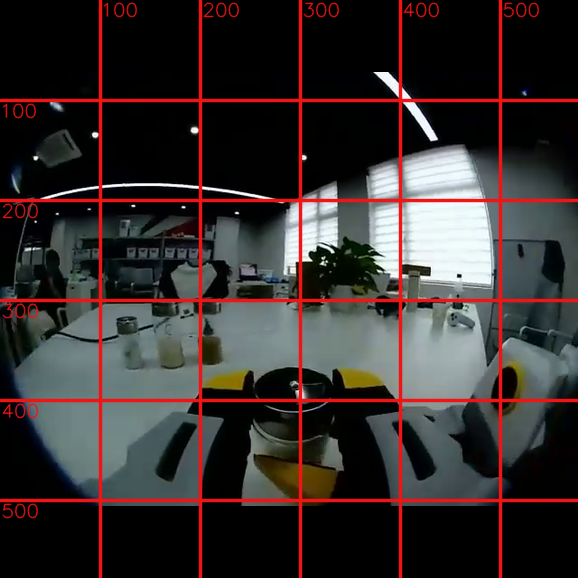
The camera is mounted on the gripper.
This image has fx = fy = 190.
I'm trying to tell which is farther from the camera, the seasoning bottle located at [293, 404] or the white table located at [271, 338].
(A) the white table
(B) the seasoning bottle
(A)
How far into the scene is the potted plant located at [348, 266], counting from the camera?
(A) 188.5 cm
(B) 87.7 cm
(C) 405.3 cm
(B)
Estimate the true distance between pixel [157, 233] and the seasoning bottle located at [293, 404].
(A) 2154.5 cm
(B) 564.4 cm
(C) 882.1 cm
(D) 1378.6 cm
(B)
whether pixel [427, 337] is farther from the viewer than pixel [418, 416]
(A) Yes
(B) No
(A)
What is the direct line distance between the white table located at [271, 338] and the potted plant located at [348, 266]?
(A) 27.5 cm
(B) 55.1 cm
(B)
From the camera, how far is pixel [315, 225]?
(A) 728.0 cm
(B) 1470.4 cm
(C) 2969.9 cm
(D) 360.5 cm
(D)
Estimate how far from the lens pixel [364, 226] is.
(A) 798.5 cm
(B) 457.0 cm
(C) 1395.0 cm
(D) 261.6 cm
(D)
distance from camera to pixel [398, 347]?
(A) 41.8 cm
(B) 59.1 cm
(A)
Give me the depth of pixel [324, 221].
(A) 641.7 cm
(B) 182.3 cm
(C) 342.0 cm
(C)
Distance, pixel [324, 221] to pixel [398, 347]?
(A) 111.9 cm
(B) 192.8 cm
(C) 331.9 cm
(C)
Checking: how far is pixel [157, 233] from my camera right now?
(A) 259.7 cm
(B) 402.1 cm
(B)
